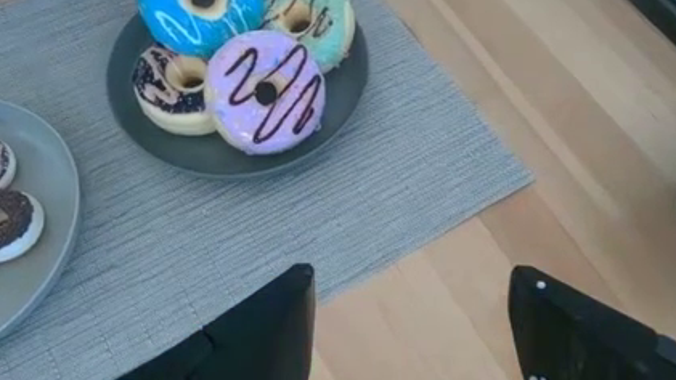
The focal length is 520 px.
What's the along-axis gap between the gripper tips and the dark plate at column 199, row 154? 0.262m.
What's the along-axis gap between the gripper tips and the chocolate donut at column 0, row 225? 0.209m.
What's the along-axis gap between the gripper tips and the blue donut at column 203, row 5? 0.286m.
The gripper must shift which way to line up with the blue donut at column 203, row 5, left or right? Left.
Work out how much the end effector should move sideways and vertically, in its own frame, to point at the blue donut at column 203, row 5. 0.125m left / 0.060m up.
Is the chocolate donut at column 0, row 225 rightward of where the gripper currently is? No.
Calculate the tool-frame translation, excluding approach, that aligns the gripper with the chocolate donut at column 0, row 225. 0.247m left / 0.071m down.
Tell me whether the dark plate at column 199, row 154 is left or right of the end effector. Left.
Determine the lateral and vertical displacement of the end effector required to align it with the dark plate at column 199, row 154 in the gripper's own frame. 0.131m left / 0.039m down.
